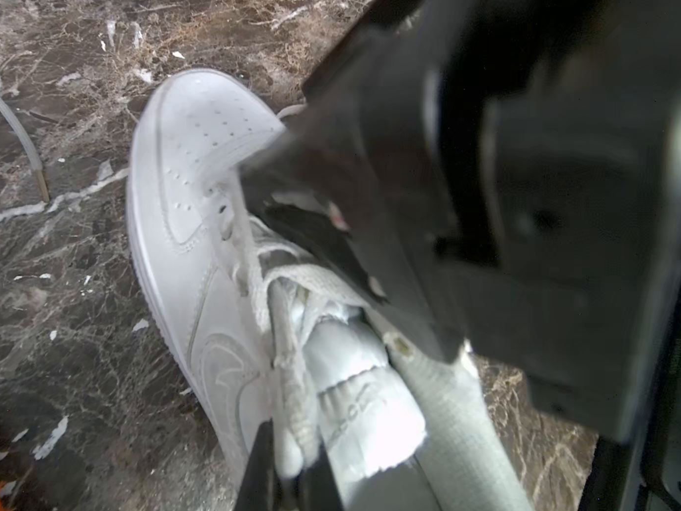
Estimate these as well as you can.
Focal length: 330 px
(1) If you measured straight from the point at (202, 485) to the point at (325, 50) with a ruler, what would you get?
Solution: 300 mm.
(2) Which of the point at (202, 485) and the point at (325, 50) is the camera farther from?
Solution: The point at (325, 50).
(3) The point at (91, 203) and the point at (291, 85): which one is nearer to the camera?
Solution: The point at (91, 203).
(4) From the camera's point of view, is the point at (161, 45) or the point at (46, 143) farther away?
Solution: The point at (161, 45).
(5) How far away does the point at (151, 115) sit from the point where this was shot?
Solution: 154 mm.
